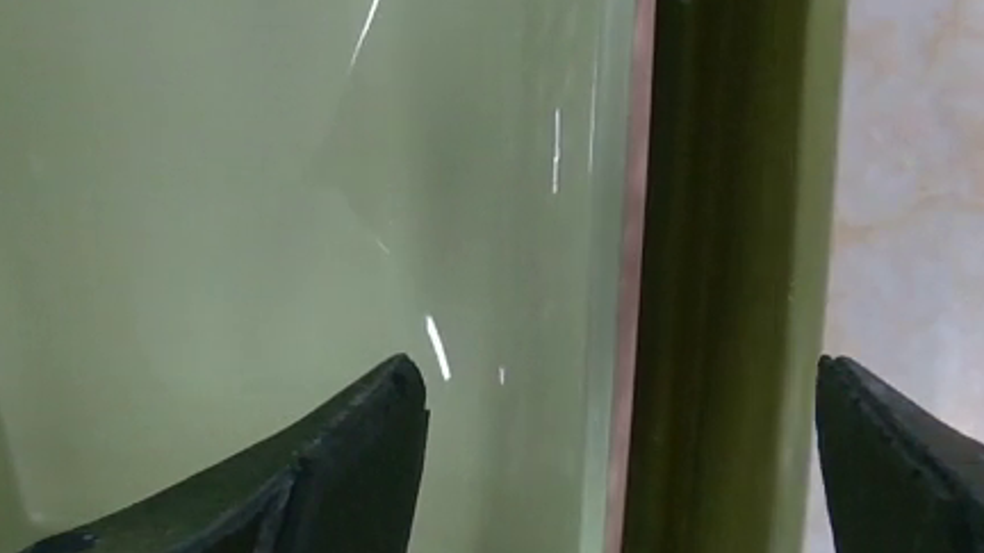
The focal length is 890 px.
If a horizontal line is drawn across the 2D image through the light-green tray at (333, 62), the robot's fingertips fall below it.
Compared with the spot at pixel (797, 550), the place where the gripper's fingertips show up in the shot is higher.
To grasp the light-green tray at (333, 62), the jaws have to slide left.
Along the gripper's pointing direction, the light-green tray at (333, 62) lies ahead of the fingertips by 129 mm.
